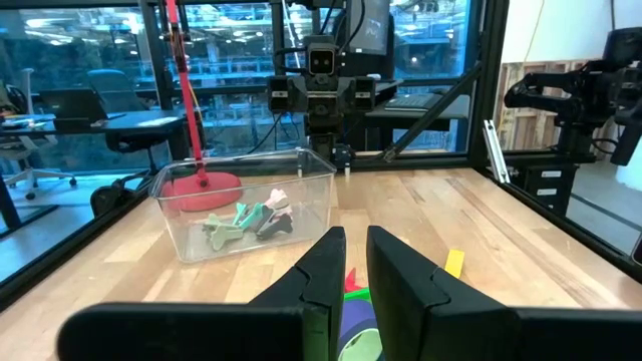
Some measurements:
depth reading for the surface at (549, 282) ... 14.7 inches
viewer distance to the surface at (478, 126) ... 29.0 inches
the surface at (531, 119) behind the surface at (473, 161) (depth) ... 99.7 inches
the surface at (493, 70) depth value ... 27.2 inches
